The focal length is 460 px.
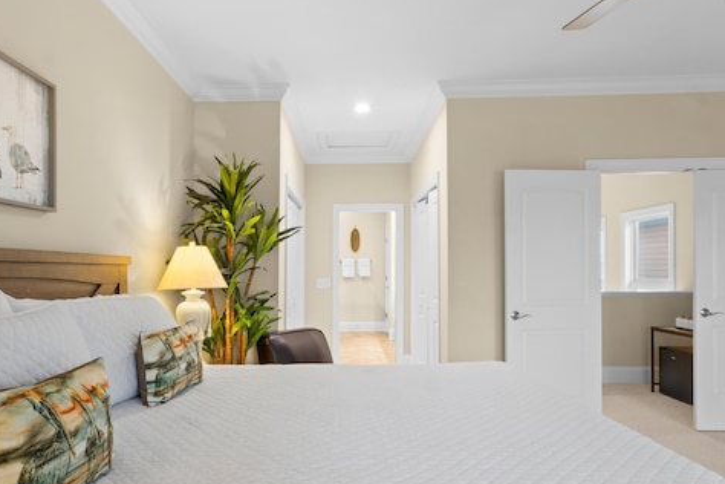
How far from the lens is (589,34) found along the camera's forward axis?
3108 millimetres

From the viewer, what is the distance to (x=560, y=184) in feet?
12.1

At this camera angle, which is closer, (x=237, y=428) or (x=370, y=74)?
(x=237, y=428)

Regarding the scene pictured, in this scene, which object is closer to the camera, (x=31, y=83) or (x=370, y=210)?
(x=31, y=83)

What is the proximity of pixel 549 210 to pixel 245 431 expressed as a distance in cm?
309

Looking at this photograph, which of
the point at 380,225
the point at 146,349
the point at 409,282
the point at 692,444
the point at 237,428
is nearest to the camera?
the point at 237,428

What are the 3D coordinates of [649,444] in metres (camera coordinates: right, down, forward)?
(0.76, 0.54, 1.25)

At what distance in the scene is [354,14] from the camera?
2.77 metres

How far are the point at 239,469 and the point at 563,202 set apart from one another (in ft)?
11.0

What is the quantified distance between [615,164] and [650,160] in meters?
0.26

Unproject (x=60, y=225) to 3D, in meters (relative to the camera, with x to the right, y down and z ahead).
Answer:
(-1.32, -0.07, 1.94)

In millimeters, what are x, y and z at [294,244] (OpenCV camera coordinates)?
(-760, 34, 5047)

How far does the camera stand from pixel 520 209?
12.1 feet

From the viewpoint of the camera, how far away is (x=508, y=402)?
1.63 metres

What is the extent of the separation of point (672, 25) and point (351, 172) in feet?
11.5

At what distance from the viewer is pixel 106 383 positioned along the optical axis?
108cm

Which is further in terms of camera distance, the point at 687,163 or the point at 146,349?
the point at 687,163

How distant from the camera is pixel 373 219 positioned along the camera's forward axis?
8.87m

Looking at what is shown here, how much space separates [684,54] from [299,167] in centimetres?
348

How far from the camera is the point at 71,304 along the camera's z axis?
142cm

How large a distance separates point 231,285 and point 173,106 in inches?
53.7

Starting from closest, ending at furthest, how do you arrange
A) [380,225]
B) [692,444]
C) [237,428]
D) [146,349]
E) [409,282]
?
[237,428]
[146,349]
[692,444]
[409,282]
[380,225]

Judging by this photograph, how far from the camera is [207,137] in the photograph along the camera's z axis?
376cm
